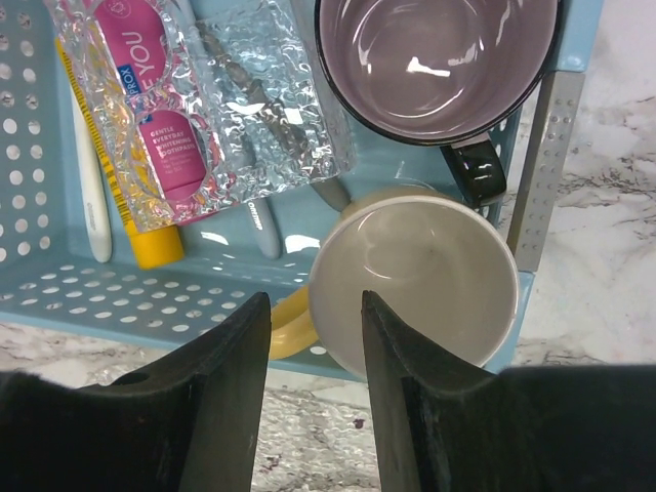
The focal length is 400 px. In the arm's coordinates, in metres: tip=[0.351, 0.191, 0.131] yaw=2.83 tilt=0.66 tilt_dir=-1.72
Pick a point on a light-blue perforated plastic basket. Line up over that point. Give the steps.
Light-blue perforated plastic basket: pixel (53, 284)
Going straight down, the gripper lands at: (346, 241)
Error right in the image ≈ -0.174 m
Error up in the image ≈ -0.018 m
Image right, in the arm's axes = (cos(yaw), sin(yaw)) = (cos(2.83), sin(2.83)) = (-0.952, 0.307)
Image up, in the arm's axes = (-sin(yaw), cos(yaw)) = (-0.307, -0.952)
Move = error right · image right + error up · image up = -0.174 · (-0.952, 0.307) + (-0.018) · (-0.307, -0.952) = (0.171, -0.036) m
Goal = tip + move = (0.351, 0.191) + (0.171, -0.036) = (0.522, 0.155) m
Distance to move = √(0.171² + (-0.036)²) = 0.175 m
Lined up to begin with (within 0.02 m)? 0.175 ≥ 0.02, so no
